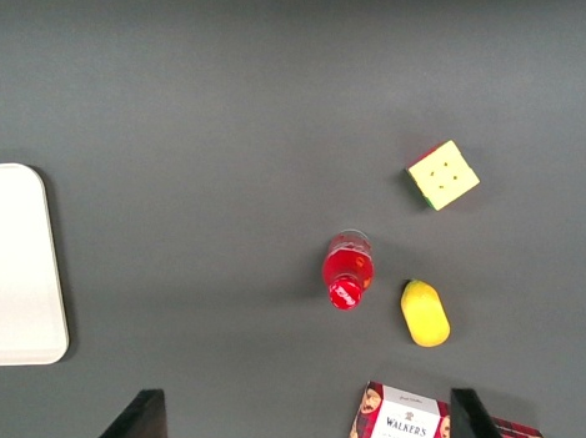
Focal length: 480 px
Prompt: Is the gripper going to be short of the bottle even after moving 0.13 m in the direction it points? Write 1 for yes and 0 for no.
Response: 1

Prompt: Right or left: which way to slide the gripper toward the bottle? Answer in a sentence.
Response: The answer is right.

